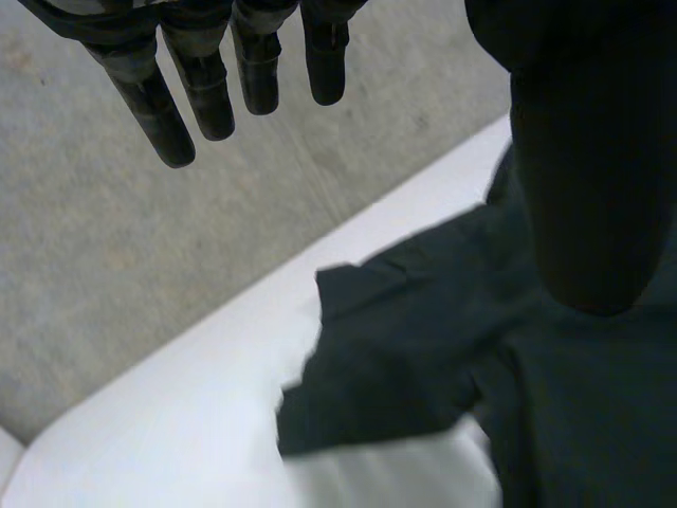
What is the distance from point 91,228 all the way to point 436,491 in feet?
1.772

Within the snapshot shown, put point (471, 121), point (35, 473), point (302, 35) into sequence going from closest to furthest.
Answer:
point (35, 473), point (302, 35), point (471, 121)

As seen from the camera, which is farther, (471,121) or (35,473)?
(471,121)

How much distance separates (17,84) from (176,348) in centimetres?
39.0

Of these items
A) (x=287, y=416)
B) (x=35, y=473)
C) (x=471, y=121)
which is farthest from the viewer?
(x=471, y=121)

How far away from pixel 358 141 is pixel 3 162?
483mm

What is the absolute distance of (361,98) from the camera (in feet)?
2.172

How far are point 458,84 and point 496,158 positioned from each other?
0.641ft

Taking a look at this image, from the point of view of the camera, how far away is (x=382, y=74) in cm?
66.6

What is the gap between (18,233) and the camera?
53.5 centimetres

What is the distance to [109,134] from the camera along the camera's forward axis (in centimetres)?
54.7

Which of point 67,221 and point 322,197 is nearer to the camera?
point 67,221

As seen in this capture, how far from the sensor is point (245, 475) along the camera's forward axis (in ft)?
1.066

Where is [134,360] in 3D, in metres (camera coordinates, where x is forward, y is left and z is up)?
(0.624, 0.309, -0.156)

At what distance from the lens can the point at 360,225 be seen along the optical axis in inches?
25.65

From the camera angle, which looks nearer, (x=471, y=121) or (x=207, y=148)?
(x=207, y=148)

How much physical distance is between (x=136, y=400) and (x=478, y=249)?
45.7cm

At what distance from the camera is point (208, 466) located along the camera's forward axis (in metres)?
0.354

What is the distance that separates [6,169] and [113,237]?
14.4 cm

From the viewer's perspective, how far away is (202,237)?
2.035 ft

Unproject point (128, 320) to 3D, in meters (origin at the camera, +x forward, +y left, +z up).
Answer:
(0.609, 0.311, -0.092)

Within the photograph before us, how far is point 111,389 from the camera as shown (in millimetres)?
593

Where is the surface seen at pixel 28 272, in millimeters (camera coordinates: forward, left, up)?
(548, 415, -20)
